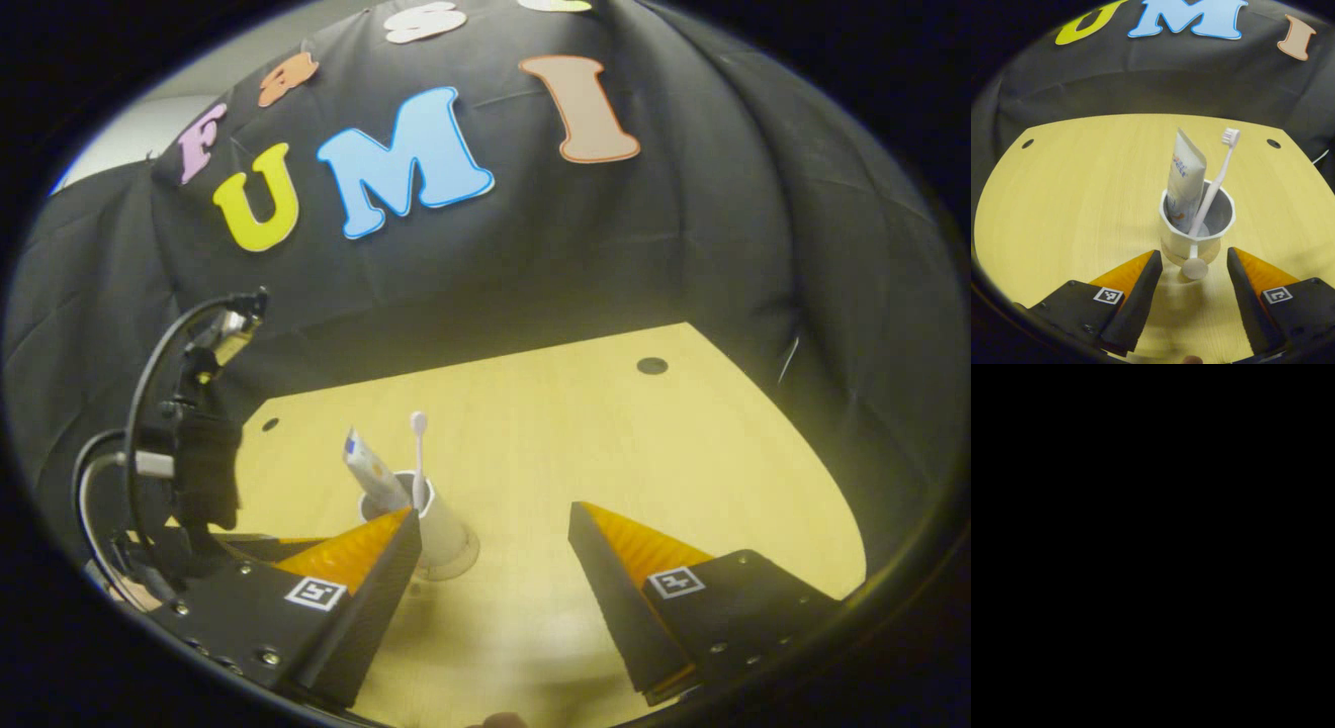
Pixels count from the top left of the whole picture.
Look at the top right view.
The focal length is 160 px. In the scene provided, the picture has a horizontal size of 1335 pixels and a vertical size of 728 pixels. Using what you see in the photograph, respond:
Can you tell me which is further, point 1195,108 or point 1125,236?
point 1195,108

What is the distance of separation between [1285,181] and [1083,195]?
1.631 ft

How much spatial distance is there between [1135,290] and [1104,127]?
0.531m

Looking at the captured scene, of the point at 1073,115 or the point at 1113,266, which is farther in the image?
the point at 1073,115

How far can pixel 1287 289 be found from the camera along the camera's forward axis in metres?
0.046

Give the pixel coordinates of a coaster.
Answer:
[1169, 252]

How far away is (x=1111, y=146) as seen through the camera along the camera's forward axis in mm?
429

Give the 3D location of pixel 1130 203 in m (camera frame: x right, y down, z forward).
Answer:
(-0.045, 0.045, 0.304)

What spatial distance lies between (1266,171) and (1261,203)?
12.9cm

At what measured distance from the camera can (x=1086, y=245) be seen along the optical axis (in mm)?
248

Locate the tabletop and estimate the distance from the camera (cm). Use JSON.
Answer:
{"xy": [1074, 202], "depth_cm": 30.9}

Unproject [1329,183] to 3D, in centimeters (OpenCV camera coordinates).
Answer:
(78.9, -0.4, 40.1)

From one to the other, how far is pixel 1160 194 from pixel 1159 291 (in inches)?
7.91

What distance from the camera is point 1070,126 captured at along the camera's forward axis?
53.5cm

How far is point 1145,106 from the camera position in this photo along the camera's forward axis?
549 mm

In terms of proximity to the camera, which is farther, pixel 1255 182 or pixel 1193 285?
pixel 1255 182

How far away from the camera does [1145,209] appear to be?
29.5 centimetres

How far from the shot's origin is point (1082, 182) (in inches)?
13.53

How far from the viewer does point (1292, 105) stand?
0.394 meters
